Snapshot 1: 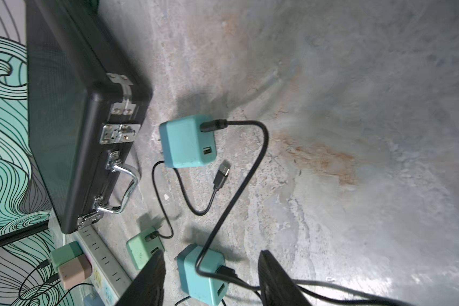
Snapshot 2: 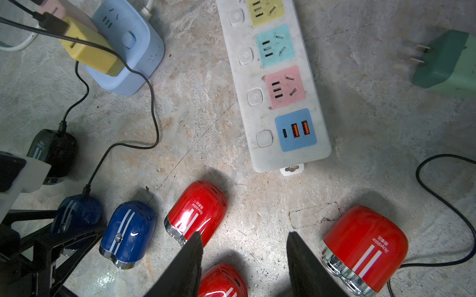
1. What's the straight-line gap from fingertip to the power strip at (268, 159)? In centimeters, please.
The power strip at (268, 159) is 8.8 centimetres away.
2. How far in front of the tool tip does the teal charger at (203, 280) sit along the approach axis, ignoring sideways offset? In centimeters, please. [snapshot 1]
Roughly 4.2 centimetres ahead of the tips.
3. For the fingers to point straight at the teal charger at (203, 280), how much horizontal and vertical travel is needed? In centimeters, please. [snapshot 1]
0.6 centimetres left and 8.5 centimetres down in the gripper's frame.
